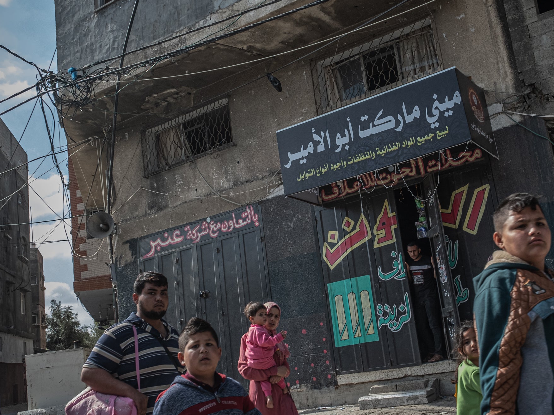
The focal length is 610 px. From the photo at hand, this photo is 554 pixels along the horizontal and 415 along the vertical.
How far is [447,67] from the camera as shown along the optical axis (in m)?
9.00

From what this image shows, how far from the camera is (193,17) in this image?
35.7ft

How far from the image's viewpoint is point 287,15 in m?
9.38

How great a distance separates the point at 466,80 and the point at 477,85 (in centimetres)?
54

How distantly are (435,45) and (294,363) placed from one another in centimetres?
555

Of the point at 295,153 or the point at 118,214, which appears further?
the point at 118,214

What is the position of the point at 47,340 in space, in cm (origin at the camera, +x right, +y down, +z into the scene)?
(-1428, 832, 3958)

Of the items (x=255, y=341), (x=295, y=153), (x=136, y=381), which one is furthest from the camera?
(x=295, y=153)

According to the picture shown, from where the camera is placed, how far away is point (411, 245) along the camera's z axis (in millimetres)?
9100

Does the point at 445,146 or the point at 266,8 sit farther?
the point at 266,8

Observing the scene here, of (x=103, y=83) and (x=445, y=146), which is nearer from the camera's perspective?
(x=445, y=146)

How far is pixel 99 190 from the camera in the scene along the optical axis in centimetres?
1356

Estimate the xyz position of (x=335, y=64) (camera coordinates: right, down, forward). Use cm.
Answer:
(100, -243, 1031)

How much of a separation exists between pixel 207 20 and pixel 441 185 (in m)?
4.88

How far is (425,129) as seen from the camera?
25.7 ft

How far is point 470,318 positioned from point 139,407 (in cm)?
621

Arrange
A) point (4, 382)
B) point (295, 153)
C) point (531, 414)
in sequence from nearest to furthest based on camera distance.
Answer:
1. point (531, 414)
2. point (295, 153)
3. point (4, 382)

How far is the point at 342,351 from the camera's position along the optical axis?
9492 millimetres

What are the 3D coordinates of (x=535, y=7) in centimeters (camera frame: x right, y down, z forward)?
(364, -282, 830)

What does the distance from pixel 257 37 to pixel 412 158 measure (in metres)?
3.74

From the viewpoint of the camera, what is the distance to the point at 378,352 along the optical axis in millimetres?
9096

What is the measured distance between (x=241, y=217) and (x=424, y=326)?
379cm

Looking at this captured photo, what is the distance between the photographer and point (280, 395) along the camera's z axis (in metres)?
5.16
